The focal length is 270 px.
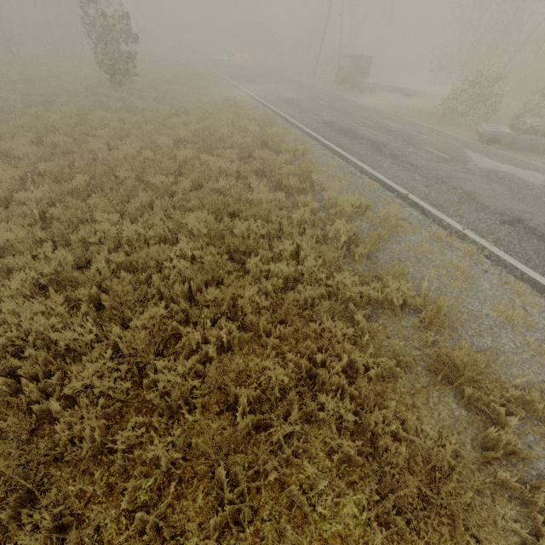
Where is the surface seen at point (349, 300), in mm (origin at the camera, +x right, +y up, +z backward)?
(1360, -488, -4809)

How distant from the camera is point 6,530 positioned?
8.45 feet

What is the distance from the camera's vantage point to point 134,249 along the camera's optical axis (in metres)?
5.57

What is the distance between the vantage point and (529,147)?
12.3 meters

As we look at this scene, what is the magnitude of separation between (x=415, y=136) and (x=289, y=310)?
12.3 meters

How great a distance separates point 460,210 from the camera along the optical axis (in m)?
7.23

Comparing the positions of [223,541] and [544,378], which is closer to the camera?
[223,541]

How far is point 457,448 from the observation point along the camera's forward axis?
3.23 metres

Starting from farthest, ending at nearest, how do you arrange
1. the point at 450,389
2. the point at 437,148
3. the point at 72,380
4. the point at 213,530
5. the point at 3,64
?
1. the point at 3,64
2. the point at 437,148
3. the point at 450,389
4. the point at 72,380
5. the point at 213,530

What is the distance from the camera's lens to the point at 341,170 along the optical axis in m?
9.53

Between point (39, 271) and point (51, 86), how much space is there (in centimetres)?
1945

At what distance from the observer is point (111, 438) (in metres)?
2.91

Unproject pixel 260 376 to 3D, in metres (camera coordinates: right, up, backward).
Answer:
(-0.17, -1.42, -3.72)

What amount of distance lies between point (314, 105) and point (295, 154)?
8.93 m

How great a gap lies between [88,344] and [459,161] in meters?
12.5

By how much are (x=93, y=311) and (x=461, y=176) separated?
35.6 feet

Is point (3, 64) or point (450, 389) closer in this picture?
point (450, 389)

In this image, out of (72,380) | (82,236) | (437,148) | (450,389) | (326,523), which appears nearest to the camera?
(326,523)

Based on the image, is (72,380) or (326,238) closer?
(72,380)

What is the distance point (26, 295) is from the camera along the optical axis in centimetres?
449

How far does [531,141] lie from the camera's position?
1219cm

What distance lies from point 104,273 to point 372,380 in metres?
4.97
